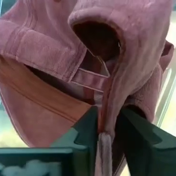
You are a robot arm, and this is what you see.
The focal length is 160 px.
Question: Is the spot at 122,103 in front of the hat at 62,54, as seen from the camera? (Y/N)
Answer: Y

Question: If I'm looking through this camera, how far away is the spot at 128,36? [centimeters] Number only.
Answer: 7.5

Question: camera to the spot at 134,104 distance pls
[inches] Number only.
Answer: 3.9

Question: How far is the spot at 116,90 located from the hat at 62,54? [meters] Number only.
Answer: 0.067

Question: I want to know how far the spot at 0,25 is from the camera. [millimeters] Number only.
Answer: 137

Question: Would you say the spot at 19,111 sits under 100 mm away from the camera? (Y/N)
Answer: N

